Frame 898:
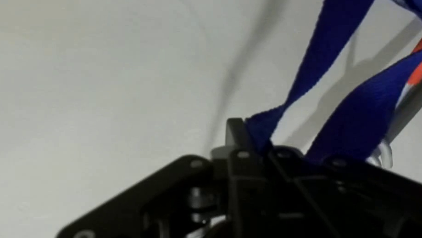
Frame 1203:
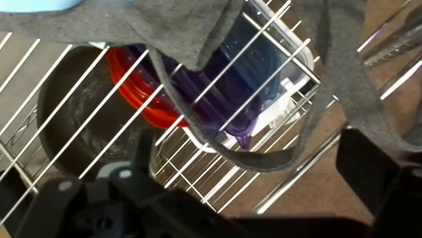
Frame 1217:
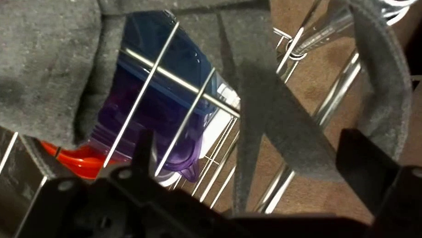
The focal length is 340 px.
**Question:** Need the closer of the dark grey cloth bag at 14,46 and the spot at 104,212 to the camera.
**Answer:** The spot at 104,212

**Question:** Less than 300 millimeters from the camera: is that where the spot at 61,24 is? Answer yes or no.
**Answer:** Yes

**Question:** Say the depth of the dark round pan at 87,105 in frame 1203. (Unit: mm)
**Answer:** 624 millimeters

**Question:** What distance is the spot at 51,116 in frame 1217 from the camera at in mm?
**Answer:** 163 millimeters

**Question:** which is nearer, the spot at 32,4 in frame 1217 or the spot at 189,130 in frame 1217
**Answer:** The spot at 32,4 in frame 1217

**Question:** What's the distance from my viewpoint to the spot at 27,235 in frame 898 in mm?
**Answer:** 388 millimeters

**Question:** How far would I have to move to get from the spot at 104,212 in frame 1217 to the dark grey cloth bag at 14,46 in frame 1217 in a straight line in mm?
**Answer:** 115 millimeters

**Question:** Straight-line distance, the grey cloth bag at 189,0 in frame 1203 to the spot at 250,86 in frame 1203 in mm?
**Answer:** 210 millimeters

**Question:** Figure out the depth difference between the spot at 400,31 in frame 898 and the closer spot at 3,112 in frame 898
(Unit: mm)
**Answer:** 347 millimeters

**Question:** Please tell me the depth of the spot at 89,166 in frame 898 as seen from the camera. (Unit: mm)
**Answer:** 425 millimeters

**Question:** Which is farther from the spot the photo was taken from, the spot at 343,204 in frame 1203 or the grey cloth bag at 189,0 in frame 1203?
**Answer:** The spot at 343,204 in frame 1203

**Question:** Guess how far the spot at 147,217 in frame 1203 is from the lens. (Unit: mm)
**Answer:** 94 millimeters

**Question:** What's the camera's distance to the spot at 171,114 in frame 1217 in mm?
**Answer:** 364 millimeters

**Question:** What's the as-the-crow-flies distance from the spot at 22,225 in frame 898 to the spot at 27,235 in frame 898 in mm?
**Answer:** 14 millimeters

